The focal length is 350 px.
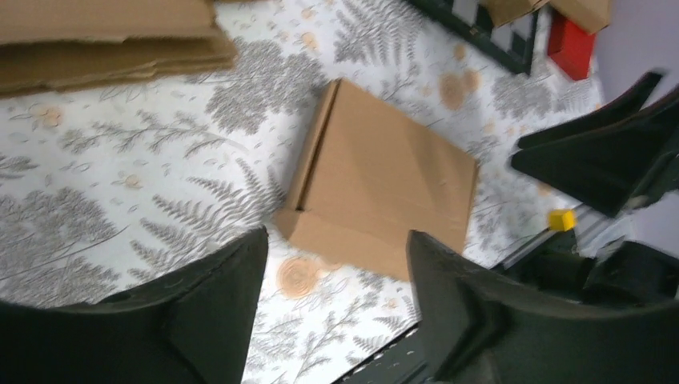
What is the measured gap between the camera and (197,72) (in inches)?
11.13

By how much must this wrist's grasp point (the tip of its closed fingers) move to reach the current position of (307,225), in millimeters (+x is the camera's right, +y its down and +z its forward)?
(-25, 5, 130)

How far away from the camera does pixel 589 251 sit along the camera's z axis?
57.3cm

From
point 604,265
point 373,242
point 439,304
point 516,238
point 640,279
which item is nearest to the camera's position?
point 439,304

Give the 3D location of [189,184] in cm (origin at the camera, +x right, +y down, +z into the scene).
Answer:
(-12.3, -0.9, 27.8)

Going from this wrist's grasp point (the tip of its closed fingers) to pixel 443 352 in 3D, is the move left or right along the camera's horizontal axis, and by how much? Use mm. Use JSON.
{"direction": "right", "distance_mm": 32}

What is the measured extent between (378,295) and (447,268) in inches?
11.05

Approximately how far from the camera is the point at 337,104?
30.8 cm

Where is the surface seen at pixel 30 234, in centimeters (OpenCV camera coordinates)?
(-20.9, 2.6, 22.9)

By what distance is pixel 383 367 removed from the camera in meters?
0.37

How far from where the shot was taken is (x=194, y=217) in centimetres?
27.9

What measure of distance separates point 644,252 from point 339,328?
35.5cm

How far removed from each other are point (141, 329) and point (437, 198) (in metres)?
0.33

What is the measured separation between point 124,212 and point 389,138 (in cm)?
23.4

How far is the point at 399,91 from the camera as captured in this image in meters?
0.39

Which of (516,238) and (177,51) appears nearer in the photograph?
(177,51)

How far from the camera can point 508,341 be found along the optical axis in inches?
2.41

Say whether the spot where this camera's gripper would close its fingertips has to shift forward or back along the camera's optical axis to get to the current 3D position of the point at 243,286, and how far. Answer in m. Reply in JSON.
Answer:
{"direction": "back", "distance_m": 0.033}

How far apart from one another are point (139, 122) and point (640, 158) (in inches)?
13.95

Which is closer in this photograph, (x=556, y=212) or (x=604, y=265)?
(x=604, y=265)

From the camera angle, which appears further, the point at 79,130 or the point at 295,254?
the point at 295,254

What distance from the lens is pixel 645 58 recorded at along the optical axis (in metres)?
0.56

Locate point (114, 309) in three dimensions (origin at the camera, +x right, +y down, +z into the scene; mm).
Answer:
(-42, 21, 63)

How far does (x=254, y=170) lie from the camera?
304 millimetres

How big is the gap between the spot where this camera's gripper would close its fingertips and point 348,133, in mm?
179

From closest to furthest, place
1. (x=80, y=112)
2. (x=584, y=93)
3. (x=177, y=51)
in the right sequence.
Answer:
(x=177, y=51), (x=80, y=112), (x=584, y=93)

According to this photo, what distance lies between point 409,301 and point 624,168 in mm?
237
